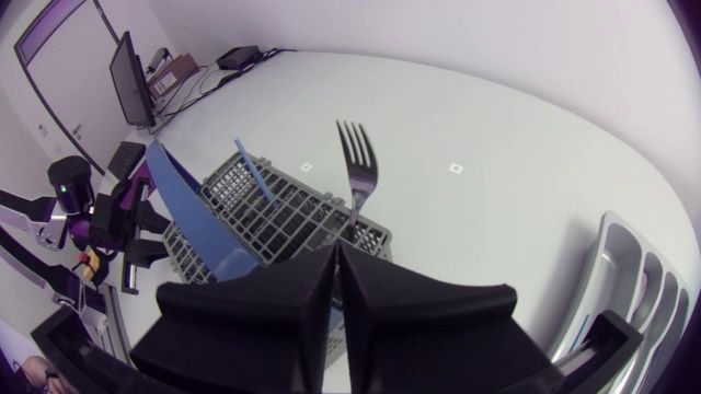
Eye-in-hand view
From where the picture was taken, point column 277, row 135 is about 49 cm away.
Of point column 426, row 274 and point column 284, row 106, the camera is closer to point column 426, row 274.
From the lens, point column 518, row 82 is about 39 cm away.
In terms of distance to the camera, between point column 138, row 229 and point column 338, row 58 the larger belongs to point column 338, row 58.
